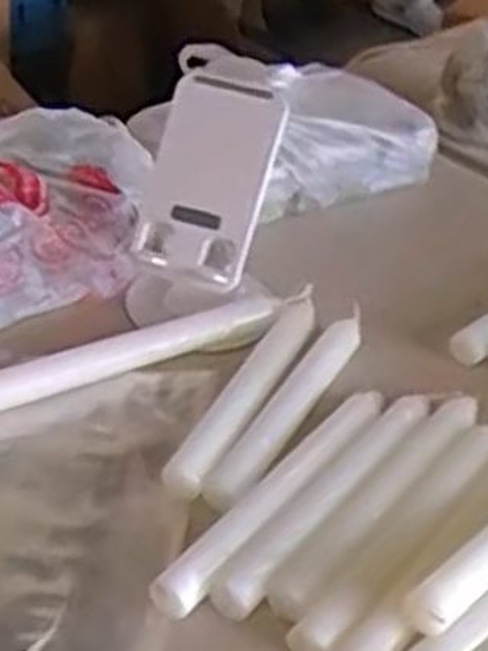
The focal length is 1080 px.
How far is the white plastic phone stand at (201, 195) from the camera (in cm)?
62.5
